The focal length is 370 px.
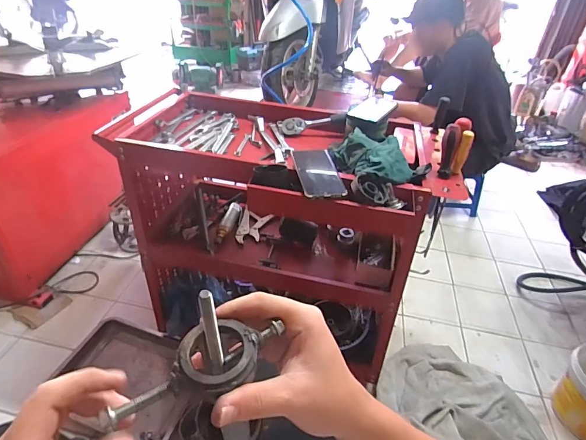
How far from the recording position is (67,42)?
129.2 centimetres

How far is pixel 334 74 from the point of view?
2.326 m

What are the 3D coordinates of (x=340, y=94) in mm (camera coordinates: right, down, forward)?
(277, -742, 2126)

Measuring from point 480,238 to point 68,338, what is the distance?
157.1 cm

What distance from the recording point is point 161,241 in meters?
1.015

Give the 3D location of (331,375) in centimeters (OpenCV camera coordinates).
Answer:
(2.6, 10.4, 26.3)

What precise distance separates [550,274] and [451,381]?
656 mm

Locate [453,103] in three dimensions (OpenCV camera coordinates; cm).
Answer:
(59.0, -43.2, 134.1)

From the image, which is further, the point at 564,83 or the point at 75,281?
the point at 564,83

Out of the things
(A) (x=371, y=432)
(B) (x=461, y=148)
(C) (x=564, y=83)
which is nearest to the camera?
(A) (x=371, y=432)

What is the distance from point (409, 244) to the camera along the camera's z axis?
78.0 centimetres

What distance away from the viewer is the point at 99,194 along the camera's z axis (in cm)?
151.0

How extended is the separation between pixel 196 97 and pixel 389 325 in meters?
0.795

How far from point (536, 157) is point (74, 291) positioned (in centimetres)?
219.7

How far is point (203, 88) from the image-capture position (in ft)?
8.971

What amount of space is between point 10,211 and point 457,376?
1.573m

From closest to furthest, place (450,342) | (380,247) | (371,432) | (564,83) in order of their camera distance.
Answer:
(371,432) → (380,247) → (450,342) → (564,83)

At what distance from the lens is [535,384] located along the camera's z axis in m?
1.130

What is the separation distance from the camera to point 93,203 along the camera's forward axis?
59.23 inches

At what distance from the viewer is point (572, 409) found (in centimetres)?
102.3

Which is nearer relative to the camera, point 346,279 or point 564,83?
point 346,279

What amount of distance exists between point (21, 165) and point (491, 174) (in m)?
2.089

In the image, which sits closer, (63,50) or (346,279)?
(346,279)
